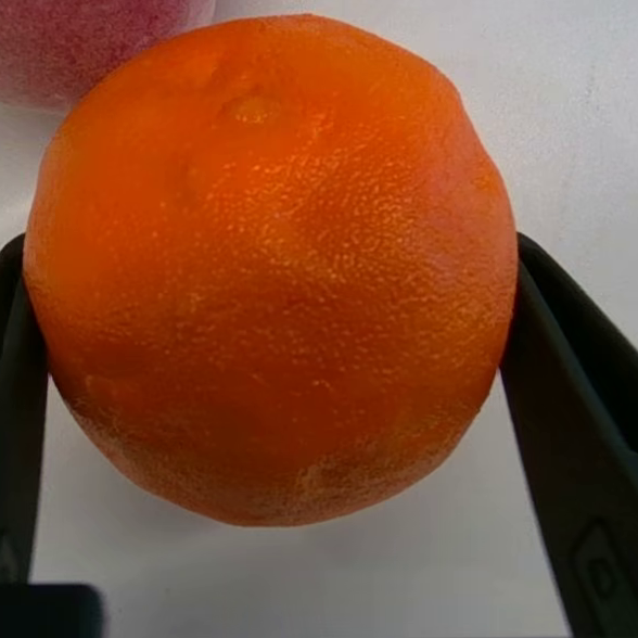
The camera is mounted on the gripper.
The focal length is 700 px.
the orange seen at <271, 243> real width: 63 mm
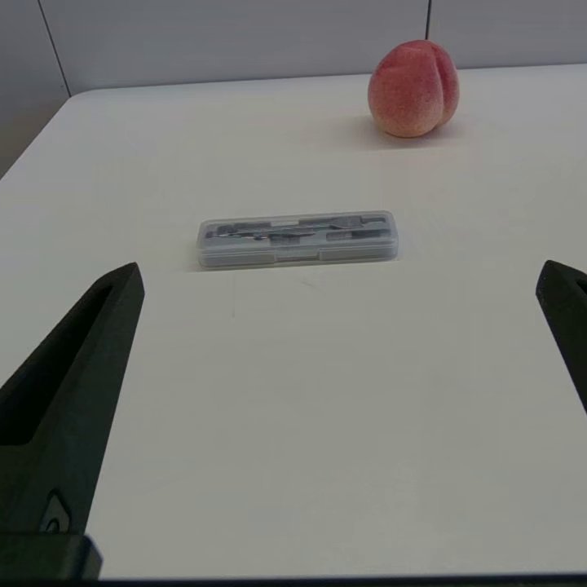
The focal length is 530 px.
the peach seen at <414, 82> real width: 74 mm
